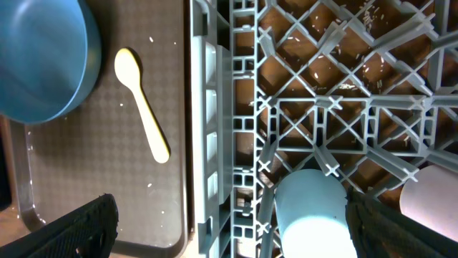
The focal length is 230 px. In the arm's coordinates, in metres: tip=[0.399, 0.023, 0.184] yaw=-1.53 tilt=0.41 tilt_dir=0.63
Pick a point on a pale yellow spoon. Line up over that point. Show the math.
Pale yellow spoon: pixel (126, 65)
Where the gripper would land: (260, 150)
Error right in the image: about -0.182 m
Error up in the image: about 0.097 m
Image right, in the arm's axes = (cos(yaw), sin(yaw)) = (cos(-1.53), sin(-1.53)) = (0.041, -0.999)
Image up, in the arm's axes = (-sin(yaw), cos(yaw)) = (0.999, 0.041)
Move = error right * image right + error up * image up = -0.182 * (0.041, -0.999) + 0.097 * (0.999, 0.041) = (0.089, 0.186) m
Goal = tip + move = (0.399, 0.023) + (0.089, 0.186) = (0.488, 0.209) m
Distance to move = sqrt(0.089^2 + 0.186^2) = 0.206 m
Lined up before moving (within 0.02 m)? 0.206 >= 0.02, so no
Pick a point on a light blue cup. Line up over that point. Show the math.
Light blue cup: pixel (310, 201)
Where the gripper would land: (260, 150)
Error right in the image: about 0.046 m
Error up in the image: about -0.034 m
Image right, in the arm's axes = (cos(yaw), sin(yaw)) = (cos(-1.53), sin(-1.53)) = (0.041, -0.999)
Image up, in the arm's axes = (-sin(yaw), cos(yaw)) = (0.999, 0.041)
Move = error right * image right + error up * image up = 0.046 * (0.041, -0.999) + (-0.034) * (0.999, 0.041) = (-0.032, -0.047) m
Goal = tip + move = (0.399, 0.023) + (-0.032, -0.047) = (0.367, -0.024) m
Distance to move = sqrt((-0.032)^2 + (-0.047)^2) = 0.057 m
Lined up before moving (within 0.02 m)? 0.057 >= 0.02, so no
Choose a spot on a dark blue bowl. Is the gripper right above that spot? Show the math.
Dark blue bowl: pixel (50, 36)
Where the gripper would land: (260, 150)
Error right in the image: about -0.309 m
Error up in the image: about 0.142 m
Image right, in the arm's axes = (cos(yaw), sin(yaw)) = (cos(-1.53), sin(-1.53)) = (0.041, -0.999)
Image up, in the arm's axes = (-sin(yaw), cos(yaw)) = (0.999, 0.041)
Move = error right * image right + error up * image up = -0.309 * (0.041, -0.999) + 0.142 * (0.999, 0.041) = (0.129, 0.315) m
Goal = tip + move = (0.399, 0.023) + (0.129, 0.315) = (0.528, 0.338) m
Distance to move = sqrt(0.129^2 + 0.315^2) = 0.340 m
Lined up (within 0.02 m)? 0.340 >= 0.02, so no
